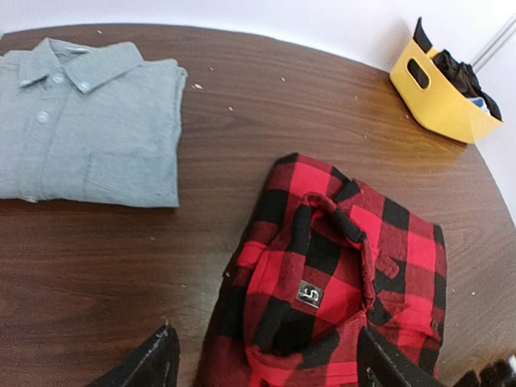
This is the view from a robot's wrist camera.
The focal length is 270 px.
<question>With the camera turning rightward, would whatever is at the centre of the current view leave the shot earlier or later than the grey collared shirt located at (90, 116)?</question>
<answer>later</answer>
<question>With respect to the flannel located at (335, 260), does a rightward slide of the gripper in the camera image move it toward it or away from it?</question>
<answer>toward it</answer>
<question>From the camera's perspective, if the gripper moves sideways to knock the flannel aside, is the gripper side closest to the flannel its left or right?</question>
<answer>right</answer>
